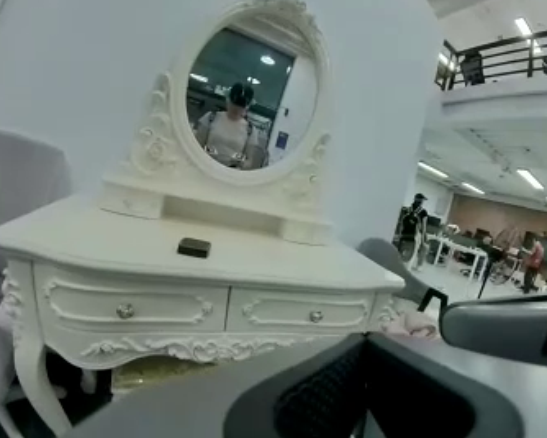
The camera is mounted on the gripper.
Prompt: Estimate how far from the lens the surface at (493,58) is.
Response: 2251 mm.

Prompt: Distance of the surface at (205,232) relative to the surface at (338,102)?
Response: 676 mm.

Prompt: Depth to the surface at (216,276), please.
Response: 522 mm.

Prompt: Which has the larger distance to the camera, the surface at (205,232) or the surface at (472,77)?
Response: The surface at (472,77).

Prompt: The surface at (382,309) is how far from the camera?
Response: 664 mm.

